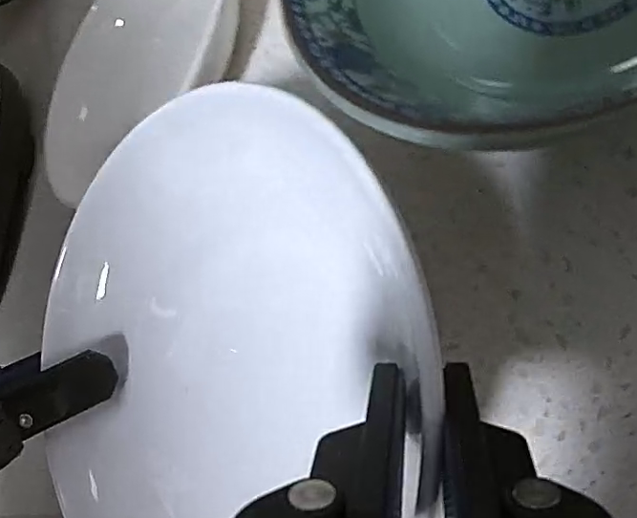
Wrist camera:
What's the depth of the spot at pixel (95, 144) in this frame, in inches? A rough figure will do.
Close to 11in.
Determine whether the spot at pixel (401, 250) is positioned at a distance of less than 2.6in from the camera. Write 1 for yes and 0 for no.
0
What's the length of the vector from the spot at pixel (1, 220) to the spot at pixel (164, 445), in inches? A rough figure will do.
About 9in.
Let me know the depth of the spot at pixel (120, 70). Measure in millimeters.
The spot at pixel (120, 70) sits about 296mm away.
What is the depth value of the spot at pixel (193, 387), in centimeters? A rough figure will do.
Approximately 19cm.
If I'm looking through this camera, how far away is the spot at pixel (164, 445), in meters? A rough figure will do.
Roughly 0.20m from the viewpoint.
